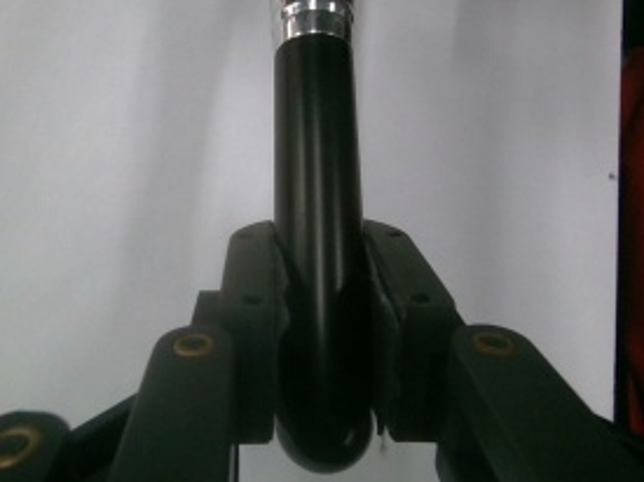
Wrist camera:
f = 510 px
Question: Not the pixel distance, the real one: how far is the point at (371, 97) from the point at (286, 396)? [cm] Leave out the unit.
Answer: 11.4

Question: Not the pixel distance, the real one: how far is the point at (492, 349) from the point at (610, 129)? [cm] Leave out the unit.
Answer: 14.7

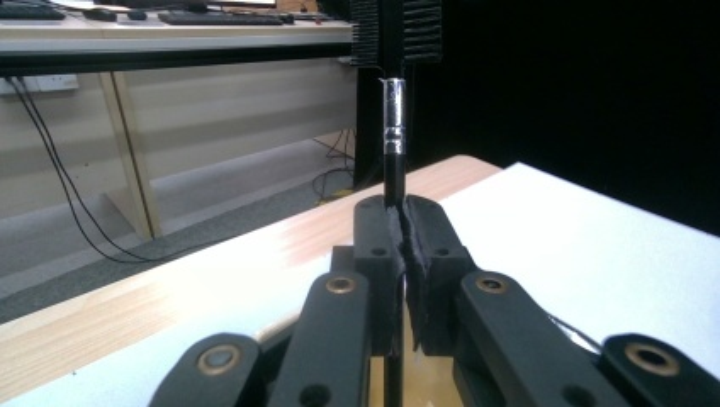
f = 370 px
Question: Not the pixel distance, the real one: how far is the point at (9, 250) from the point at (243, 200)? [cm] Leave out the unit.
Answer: 81.4

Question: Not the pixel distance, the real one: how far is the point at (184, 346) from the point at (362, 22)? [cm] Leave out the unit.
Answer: 24.5

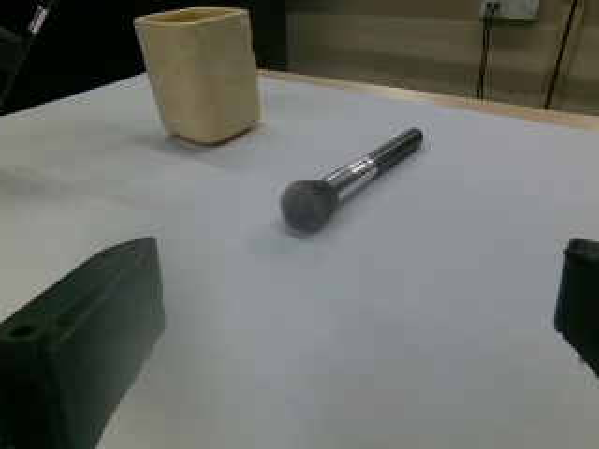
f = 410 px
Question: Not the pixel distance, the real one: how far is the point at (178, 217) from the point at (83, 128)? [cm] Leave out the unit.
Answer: 24.9

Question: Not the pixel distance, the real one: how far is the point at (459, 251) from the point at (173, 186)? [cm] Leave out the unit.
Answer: 22.4

